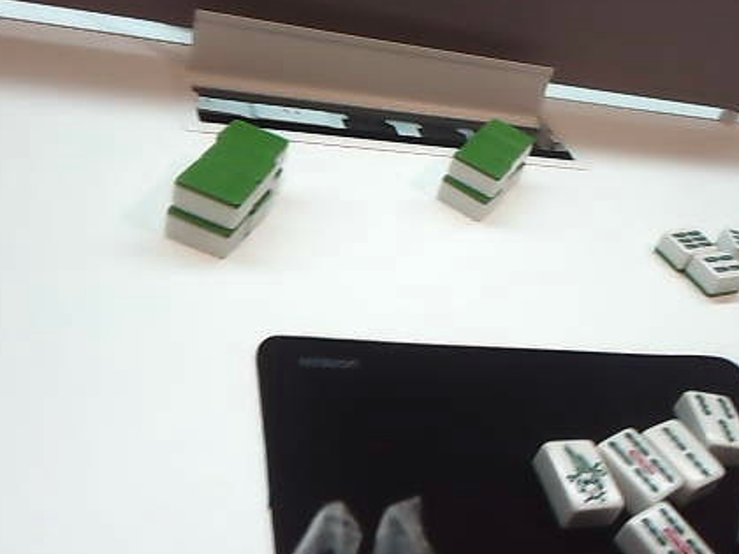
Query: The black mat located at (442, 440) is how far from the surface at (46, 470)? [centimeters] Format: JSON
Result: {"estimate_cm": 20.3}
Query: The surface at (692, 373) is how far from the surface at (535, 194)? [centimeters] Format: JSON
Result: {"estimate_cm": 22.7}
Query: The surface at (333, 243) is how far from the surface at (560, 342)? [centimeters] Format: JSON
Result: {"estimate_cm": 17.9}
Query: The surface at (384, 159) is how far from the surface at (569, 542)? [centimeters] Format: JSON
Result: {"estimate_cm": 37.9}
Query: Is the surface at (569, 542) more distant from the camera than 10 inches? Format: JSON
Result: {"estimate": true}
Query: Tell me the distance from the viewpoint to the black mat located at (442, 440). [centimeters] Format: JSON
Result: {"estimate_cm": 46.2}
